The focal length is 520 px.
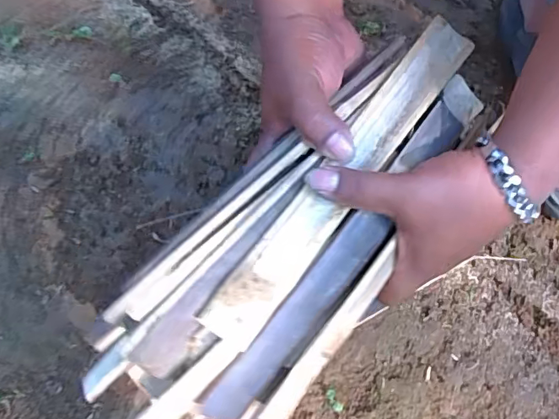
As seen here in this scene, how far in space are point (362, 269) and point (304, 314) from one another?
4.6 cm

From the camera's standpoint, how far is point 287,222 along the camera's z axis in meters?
0.323

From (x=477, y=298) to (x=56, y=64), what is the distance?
513 mm

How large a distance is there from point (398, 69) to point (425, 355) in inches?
9.15

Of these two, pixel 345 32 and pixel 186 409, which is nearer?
pixel 186 409

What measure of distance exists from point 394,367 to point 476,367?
0.069 meters

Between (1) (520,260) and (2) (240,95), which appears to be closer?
(1) (520,260)

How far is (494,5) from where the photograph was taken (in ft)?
1.888

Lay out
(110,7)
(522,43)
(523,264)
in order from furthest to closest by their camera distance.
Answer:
1. (110,7)
2. (522,43)
3. (523,264)

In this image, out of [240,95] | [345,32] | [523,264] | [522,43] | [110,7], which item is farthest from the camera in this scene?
[110,7]

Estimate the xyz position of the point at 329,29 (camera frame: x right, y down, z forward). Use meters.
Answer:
(0.035, -0.117, 0.346)

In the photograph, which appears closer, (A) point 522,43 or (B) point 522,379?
(B) point 522,379

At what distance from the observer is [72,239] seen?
21.24 inches

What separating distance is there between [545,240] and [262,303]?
0.915ft

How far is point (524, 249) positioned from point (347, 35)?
0.801 ft

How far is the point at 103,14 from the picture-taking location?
0.673 meters

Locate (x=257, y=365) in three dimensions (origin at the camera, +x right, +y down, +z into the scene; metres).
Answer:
(-0.010, 0.094, 0.322)

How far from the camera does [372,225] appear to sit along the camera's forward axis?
0.326 m

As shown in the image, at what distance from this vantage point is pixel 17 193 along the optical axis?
57.1cm

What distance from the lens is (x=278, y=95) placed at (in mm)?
339

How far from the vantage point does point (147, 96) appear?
60.1cm

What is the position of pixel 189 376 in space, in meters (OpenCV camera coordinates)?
(-0.048, 0.098, 0.321)

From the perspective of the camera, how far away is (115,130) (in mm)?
583
